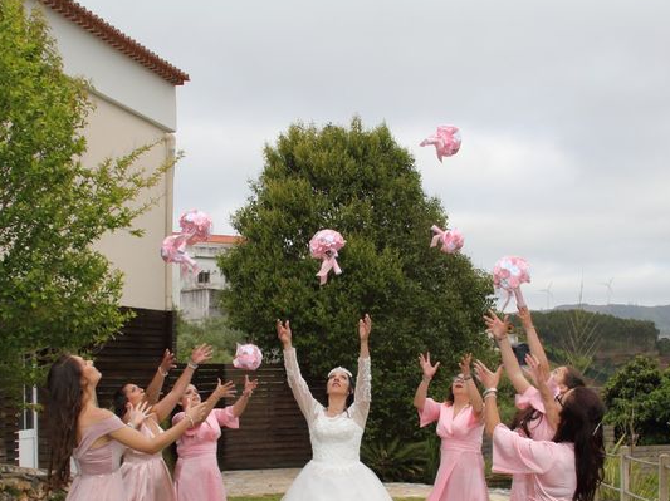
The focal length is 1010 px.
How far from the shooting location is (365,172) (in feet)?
67.6

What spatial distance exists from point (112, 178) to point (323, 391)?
1158 cm

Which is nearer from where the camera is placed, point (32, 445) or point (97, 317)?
point (97, 317)

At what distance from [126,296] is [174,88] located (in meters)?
4.61

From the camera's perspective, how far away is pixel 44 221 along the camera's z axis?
30.0 ft

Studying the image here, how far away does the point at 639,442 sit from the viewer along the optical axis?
777 inches

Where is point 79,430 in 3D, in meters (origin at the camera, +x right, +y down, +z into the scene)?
(-1.57, 1.11, 6.21)

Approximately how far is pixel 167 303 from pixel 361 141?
515 centimetres

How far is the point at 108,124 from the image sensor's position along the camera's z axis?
17.5m

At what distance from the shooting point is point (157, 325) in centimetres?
1919

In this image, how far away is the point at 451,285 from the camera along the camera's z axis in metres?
20.7

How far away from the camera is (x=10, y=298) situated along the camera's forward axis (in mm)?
8872

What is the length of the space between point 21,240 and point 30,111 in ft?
3.81

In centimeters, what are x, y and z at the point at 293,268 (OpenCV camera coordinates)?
(-82, 35, 2009)

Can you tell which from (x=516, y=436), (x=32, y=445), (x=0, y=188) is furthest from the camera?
(x=32, y=445)

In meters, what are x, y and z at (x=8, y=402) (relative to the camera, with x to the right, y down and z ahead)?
(-4.17, 1.94, 12.87)

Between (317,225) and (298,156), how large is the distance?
155 cm

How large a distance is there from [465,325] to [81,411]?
15.0 m

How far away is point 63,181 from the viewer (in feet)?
31.1

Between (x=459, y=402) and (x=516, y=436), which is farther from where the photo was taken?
(x=459, y=402)

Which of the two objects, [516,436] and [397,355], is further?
[397,355]

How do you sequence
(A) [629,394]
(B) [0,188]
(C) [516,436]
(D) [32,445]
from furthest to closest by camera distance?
(A) [629,394] > (D) [32,445] > (B) [0,188] > (C) [516,436]

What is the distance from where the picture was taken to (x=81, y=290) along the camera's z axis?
31.1 feet
